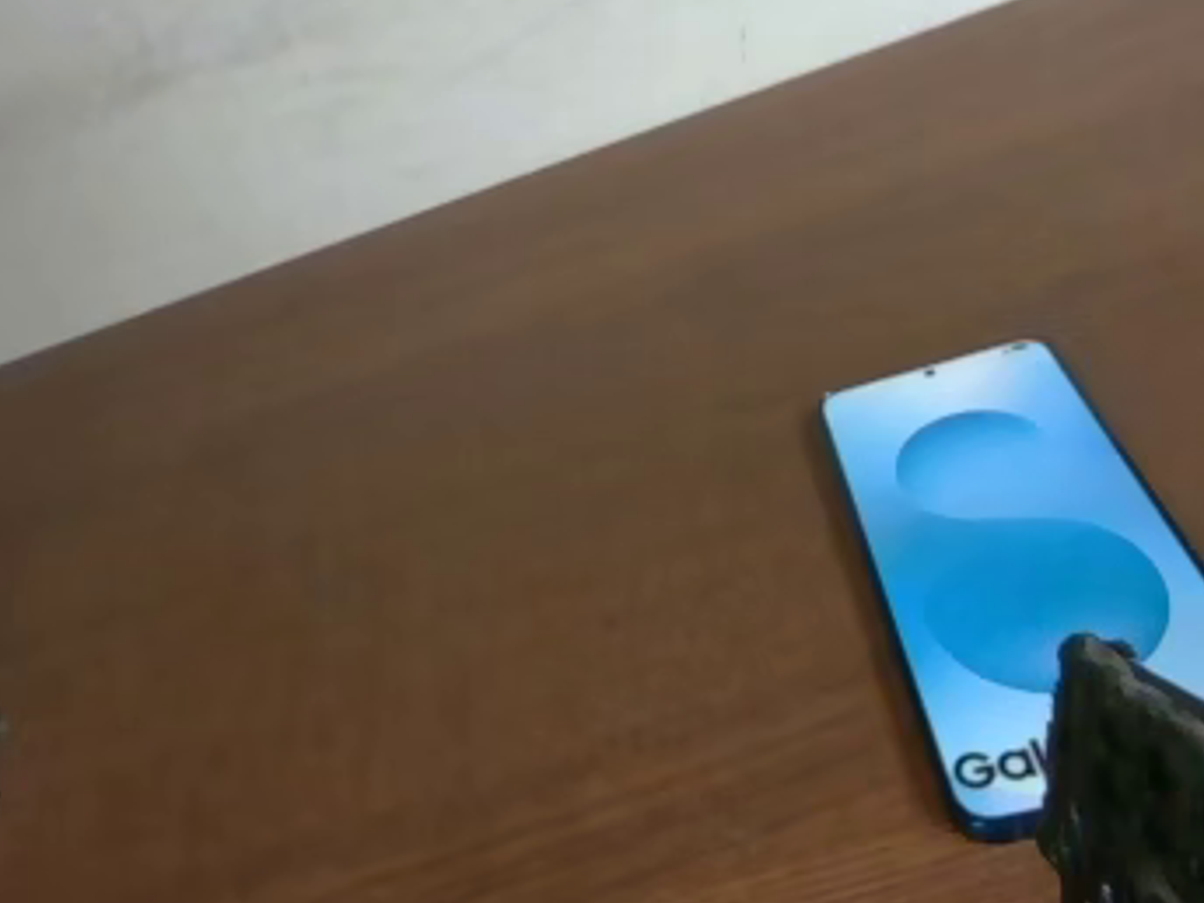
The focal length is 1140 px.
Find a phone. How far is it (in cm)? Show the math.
Position in the image: (1027, 547)
Opposite edges: (892, 630), (1182, 537)
Size in pixels = sqrt((1182 - 892)**2 + (630 - 537)**2) = 305 px
Physical size ~ 7.5 cm
Depth = focal length * physical size / size in pixels = 1140 * 7.5 / 305 = 28.0 cm
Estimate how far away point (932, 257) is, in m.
0.435
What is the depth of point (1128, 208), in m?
0.418
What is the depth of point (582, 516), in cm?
37.8
